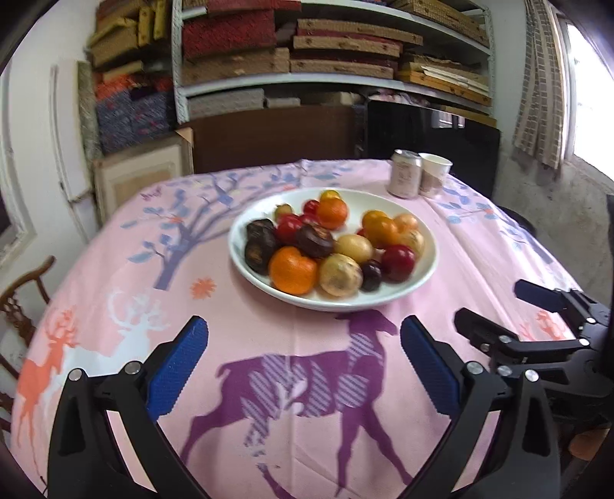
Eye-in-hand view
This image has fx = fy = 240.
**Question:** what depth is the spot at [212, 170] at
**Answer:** 107.5 cm

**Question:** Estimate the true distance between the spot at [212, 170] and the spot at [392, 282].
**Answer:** 109.8 cm

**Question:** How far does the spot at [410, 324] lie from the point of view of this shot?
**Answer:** 9.8 cm

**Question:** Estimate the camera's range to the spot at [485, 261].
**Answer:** 27.0 cm

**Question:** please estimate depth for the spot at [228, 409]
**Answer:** 14.8 cm

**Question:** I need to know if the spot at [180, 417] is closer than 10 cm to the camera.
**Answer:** no

